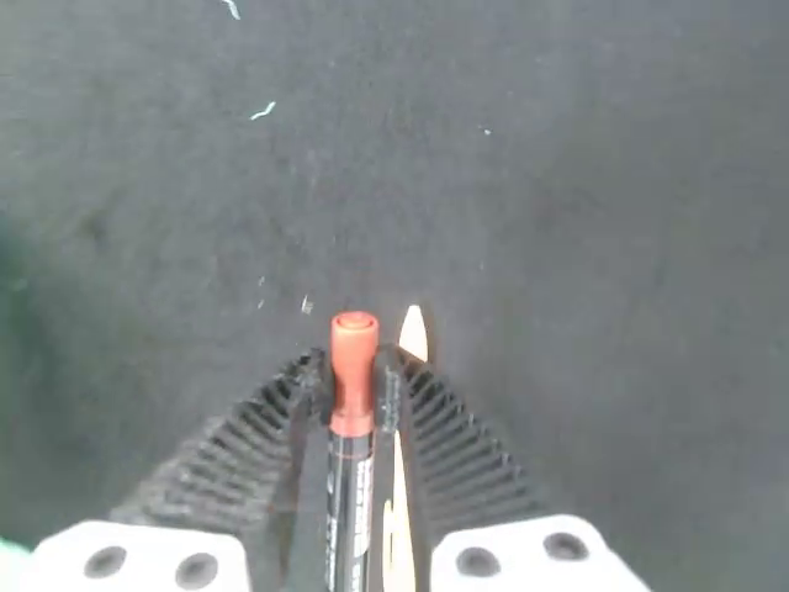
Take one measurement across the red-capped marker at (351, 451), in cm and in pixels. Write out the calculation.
True size ≈ 1.0 cm
Edges: (329, 451), (372, 452)
Apparent size = √((372 - 329)² + (452 - 451)²) = 43 px
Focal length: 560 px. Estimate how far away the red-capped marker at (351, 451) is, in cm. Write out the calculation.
Distance from the camera = focal length · true size / apparent size = 560 · 1.0 / 43 = 13.0 cm
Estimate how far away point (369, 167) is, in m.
0.205
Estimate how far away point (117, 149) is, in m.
0.201
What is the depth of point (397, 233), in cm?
21.1
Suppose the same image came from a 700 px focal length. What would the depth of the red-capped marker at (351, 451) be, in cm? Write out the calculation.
Distance from the camera = focal length · true size / apparent size = 700 · 1.0 / 43 = 16.3 cm
